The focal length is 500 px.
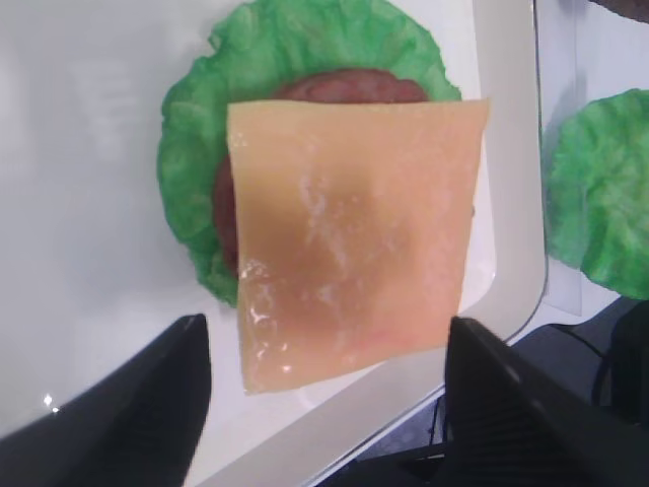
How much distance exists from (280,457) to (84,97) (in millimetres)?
161

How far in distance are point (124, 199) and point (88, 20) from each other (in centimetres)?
5.3

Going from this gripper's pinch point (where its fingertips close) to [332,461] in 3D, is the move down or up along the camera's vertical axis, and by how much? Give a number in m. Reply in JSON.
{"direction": "down", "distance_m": 0.074}

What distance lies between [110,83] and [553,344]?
0.434m

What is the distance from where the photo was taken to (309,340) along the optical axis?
14.7 cm

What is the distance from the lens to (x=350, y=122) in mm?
135

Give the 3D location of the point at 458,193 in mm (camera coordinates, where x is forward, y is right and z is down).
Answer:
(158, 42, -9)

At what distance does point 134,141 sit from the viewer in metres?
0.156

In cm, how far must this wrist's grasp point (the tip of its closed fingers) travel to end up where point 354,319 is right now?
3.1

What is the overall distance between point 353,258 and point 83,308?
0.090 meters

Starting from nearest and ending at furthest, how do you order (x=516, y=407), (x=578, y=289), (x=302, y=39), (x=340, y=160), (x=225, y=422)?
(x=516, y=407) < (x=340, y=160) < (x=302, y=39) < (x=225, y=422) < (x=578, y=289)

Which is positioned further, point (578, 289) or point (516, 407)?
point (578, 289)

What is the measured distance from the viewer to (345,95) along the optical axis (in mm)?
143

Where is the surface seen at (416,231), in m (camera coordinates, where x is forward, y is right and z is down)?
(0.154, 0.028, 0.003)

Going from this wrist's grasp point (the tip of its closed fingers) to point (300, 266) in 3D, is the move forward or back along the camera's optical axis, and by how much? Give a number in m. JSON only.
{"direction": "forward", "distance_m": 0.018}

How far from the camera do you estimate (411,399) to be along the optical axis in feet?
0.779

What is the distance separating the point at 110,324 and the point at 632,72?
0.994ft

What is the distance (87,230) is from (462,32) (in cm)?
16.8

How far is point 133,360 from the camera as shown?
0.307 ft

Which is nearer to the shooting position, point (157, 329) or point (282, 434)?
point (157, 329)

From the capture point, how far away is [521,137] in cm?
22.9

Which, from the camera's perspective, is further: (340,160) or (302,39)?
(302,39)

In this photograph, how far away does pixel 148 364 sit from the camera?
3.59 inches

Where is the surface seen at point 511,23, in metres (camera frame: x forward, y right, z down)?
(0.209, 0.078, -0.082)

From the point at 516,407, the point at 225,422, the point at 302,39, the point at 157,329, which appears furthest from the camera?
the point at 225,422

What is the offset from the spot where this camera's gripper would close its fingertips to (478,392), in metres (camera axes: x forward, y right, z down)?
(-0.023, 0.029, 0.006)

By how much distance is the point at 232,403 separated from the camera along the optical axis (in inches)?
8.04
